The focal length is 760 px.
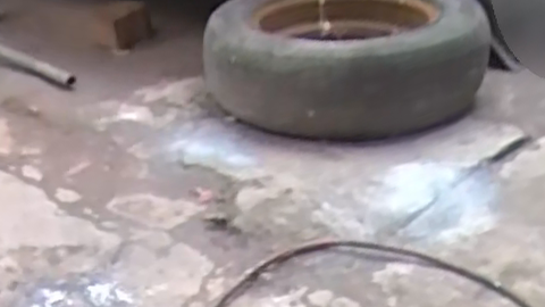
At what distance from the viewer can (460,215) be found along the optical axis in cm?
123.1

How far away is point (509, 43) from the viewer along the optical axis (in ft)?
6.017

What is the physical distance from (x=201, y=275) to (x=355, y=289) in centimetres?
22.6

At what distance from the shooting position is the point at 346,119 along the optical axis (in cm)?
144.4

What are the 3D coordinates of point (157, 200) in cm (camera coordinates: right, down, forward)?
(-20.6, 8.4, 134.6)

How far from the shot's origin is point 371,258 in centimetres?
113.0

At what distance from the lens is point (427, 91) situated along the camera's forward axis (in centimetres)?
144.0

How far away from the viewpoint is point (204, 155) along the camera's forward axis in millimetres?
1462

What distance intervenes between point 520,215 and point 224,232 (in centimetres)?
46.5

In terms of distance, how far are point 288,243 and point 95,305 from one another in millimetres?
299

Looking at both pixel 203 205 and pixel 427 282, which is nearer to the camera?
pixel 427 282

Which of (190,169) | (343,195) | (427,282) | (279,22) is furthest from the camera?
(279,22)

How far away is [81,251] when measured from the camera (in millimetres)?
1202

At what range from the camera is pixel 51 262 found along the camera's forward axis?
1208 mm

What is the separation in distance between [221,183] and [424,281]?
16.87 inches

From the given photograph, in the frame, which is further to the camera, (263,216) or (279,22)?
(279,22)

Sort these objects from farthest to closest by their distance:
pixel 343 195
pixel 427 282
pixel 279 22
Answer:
pixel 279 22 > pixel 343 195 > pixel 427 282

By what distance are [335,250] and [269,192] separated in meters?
0.155

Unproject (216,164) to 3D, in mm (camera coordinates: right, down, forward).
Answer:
(-106, 20, 1429)

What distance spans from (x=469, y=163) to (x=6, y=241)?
846 mm

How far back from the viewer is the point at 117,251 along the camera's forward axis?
3.873 ft

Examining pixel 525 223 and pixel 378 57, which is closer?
pixel 525 223

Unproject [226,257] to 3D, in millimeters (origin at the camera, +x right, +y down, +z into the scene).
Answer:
(-71, 160, 1161)
